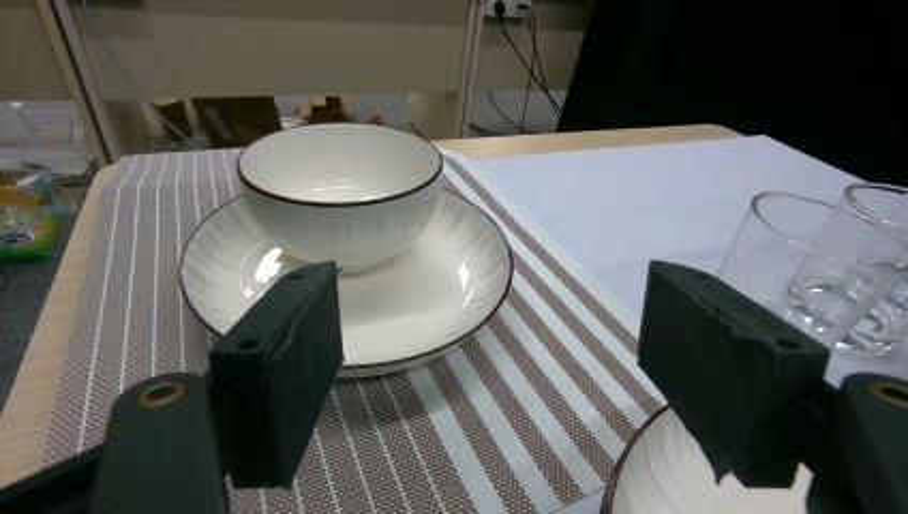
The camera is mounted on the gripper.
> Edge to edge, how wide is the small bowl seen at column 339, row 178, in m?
0.100m.
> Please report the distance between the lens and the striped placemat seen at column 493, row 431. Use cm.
21.6cm.
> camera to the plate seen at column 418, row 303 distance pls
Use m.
0.272m.
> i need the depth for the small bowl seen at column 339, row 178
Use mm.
311mm.
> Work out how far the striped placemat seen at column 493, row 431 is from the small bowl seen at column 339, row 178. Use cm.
18.9cm.
